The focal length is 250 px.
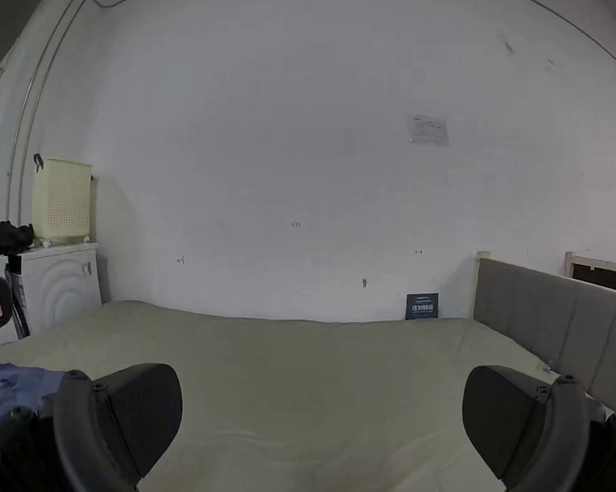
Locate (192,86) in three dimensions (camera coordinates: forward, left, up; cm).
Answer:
(117.8, 68.2, 91.1)

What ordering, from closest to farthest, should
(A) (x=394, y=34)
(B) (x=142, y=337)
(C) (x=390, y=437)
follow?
(C) (x=390, y=437)
(B) (x=142, y=337)
(A) (x=394, y=34)

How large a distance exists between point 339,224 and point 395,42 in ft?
3.69

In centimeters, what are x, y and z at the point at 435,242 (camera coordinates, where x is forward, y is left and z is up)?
(116.2, -63.8, 1.7)

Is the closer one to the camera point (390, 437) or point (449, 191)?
point (390, 437)

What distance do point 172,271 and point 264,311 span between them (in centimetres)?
56.1

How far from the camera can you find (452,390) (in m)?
0.55

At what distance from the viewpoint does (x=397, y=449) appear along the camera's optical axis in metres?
0.39

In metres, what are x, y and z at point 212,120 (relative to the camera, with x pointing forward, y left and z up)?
(1.190, 0.516, 0.664)

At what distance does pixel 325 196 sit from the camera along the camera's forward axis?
1185 mm

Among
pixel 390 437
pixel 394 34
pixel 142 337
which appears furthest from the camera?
pixel 394 34

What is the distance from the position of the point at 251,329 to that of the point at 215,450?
26.69 inches

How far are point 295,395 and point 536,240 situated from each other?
1.55m

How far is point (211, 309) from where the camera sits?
1.26 metres

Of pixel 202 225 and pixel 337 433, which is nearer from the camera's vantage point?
pixel 337 433

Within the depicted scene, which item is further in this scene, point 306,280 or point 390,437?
point 306,280

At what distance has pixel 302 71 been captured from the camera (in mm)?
1137

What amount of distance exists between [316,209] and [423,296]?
27.36 inches

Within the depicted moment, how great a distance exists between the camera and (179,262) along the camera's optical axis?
1.27 metres

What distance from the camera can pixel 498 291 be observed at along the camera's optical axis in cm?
87.7

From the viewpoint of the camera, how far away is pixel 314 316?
1.23 meters

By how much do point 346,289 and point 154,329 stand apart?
0.91 meters

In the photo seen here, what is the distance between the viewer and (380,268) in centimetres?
119.3
